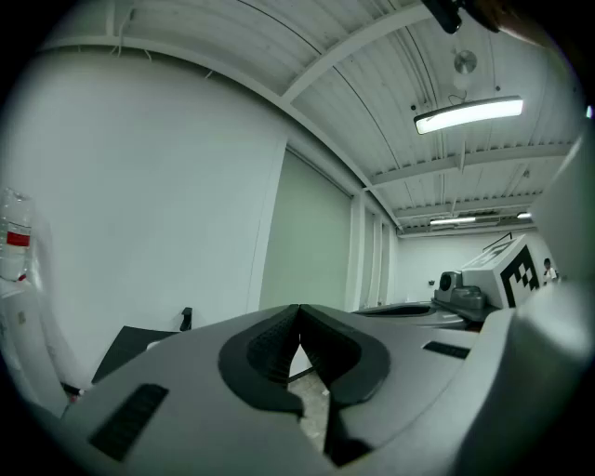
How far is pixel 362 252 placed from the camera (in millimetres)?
2215

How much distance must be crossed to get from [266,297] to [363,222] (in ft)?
6.472

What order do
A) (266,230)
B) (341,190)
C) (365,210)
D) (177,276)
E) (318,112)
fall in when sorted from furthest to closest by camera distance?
(365,210)
(341,190)
(318,112)
(266,230)
(177,276)

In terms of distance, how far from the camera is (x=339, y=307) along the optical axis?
200.4 cm

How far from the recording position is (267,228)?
3.583 ft

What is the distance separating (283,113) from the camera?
49.82 inches

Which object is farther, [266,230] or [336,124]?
[336,124]

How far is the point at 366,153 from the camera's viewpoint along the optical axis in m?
1.812

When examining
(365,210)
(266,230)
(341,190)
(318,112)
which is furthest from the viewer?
(365,210)

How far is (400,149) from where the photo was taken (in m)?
1.547

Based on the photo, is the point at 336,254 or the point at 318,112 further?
the point at 336,254

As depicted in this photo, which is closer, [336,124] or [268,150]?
[268,150]

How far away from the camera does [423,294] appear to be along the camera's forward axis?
339.0 cm

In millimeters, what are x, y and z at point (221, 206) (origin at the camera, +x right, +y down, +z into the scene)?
(-519, -209, 873)

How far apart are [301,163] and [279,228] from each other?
0.927 m

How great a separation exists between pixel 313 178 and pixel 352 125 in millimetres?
844

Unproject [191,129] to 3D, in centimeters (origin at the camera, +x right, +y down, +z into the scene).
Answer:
(-76.4, -77.8, 71.3)

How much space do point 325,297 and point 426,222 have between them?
444.0 cm

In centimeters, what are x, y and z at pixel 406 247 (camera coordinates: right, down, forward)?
(369.8, 34.8, 408.8)

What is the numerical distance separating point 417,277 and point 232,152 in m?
5.496

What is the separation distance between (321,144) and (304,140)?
32.9 cm

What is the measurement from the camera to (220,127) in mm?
852

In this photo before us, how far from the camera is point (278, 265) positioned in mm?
1330
